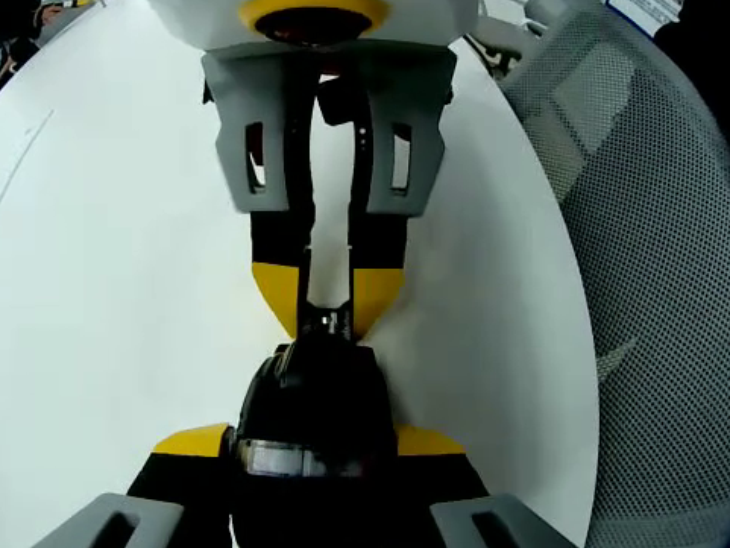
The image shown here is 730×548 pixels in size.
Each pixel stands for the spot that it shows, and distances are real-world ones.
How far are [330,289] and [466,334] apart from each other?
8.2 centimetres

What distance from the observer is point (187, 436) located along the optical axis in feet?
0.272

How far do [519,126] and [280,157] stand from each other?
244mm

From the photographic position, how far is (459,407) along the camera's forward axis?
0.158m

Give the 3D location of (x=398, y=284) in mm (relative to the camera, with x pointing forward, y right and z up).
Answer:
(142, 15, -5)

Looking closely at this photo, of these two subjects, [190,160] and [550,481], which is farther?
[190,160]

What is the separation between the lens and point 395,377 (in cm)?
16.1

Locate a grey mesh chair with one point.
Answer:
(667, 290)

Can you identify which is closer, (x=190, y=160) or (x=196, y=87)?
(x=190, y=160)

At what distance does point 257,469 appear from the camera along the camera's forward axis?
66mm

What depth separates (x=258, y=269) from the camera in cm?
13.6

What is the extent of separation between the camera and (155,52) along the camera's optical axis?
29.5 cm

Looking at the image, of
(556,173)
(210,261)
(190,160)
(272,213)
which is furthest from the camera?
(556,173)

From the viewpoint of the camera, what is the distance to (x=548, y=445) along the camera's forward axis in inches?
5.93

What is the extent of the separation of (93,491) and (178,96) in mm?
344

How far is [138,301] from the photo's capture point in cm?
16.1

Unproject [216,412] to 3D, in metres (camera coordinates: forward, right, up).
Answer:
(0.143, -0.075, -0.072)

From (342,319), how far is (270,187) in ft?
0.244
